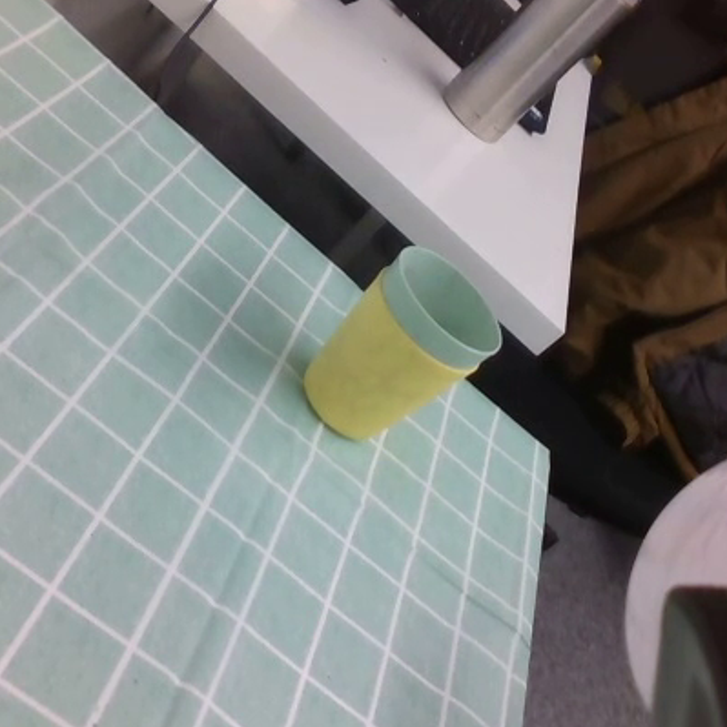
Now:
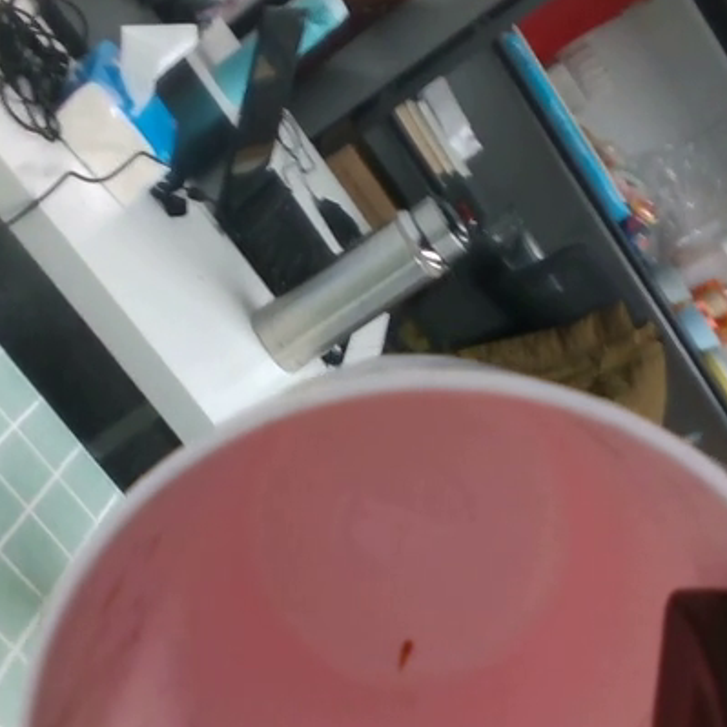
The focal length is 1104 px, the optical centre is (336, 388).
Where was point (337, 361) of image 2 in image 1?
[540, 129]
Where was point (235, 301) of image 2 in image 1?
[424, 80]
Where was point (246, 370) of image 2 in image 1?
[448, 148]
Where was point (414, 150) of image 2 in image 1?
out of view
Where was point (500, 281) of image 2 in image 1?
[710, 14]
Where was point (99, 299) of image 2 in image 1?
[286, 92]
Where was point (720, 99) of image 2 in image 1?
out of view
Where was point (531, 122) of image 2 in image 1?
out of view
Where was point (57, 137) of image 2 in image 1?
out of view
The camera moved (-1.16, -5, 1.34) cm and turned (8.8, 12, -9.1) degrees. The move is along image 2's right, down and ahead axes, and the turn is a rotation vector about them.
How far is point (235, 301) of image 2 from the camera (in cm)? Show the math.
Same point in image 1: (424, 80)
Lens distortion: small
With the camera's turn undone = (424, 80) rotated by (-8.8, -12, 9.1) degrees = (226, 255)
Shift in y = 255 - 301 = -46 px
Pixels from centre = 255 - 388 = -133 px
Depth = (focal length * move down - pixels from centre * move ahead) / shift = (1104 * (-5) - (-133) * 1.34) / (-46) = (-5520 - (-178.22)) / (-46) = -5341.78 / (-46) = 116.1 cm
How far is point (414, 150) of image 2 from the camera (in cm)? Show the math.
Same point in image 1: out of view, so can't triangulate
Depth by eye ~ 238.2 cm
